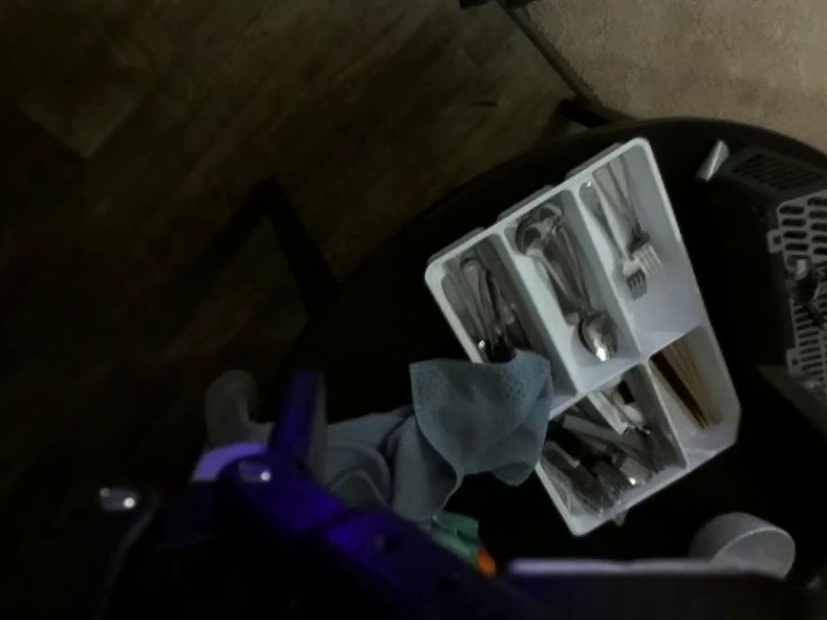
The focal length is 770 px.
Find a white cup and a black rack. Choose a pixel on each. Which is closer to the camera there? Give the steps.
White cup: pixel (744, 544), depth ~ 120.6 cm
Black rack: pixel (820, 286), depth ~ 85.2 cm
Depths: 85.2 < 120.6
Answer: black rack
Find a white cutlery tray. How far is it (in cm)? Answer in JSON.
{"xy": [640, 341], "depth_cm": 90.2}
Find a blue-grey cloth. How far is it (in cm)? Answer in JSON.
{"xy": [478, 414], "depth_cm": 88.8}
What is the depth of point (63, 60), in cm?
118.2
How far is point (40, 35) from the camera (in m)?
1.162
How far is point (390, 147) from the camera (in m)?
1.369
